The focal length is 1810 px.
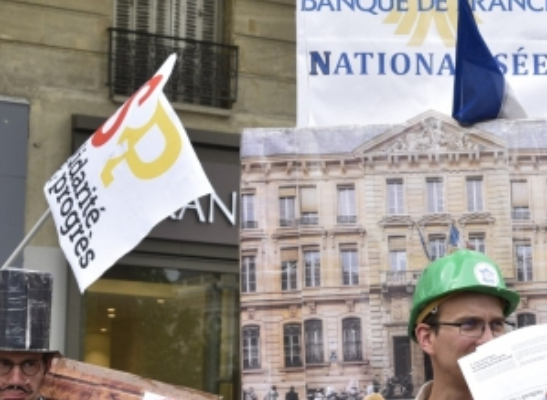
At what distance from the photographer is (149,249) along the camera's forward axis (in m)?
18.8

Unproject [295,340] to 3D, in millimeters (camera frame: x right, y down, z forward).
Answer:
(72, 464, 5957)

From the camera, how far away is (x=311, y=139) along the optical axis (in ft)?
19.7

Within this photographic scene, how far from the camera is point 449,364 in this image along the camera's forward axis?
4051 millimetres

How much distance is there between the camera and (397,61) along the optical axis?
21.4ft

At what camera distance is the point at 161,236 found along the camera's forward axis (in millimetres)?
18816

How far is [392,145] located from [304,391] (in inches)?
34.0

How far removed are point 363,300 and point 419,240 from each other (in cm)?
28

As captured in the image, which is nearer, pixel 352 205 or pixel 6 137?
pixel 352 205

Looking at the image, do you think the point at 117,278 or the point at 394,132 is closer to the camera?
the point at 394,132

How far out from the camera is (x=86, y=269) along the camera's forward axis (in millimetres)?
6472

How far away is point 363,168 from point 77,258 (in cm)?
123

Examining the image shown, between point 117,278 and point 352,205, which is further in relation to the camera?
point 117,278

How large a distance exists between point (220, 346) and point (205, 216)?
147cm

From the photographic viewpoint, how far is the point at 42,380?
546 centimetres

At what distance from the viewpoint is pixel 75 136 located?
61.1 ft

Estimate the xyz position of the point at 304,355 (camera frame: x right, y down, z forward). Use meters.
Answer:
(0.10, 0.51, 5.93)

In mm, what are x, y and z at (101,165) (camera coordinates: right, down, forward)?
(-619, -125, 6538)

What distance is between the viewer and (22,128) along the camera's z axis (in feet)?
60.4

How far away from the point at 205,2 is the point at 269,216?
14.1 meters

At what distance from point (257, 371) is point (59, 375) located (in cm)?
78
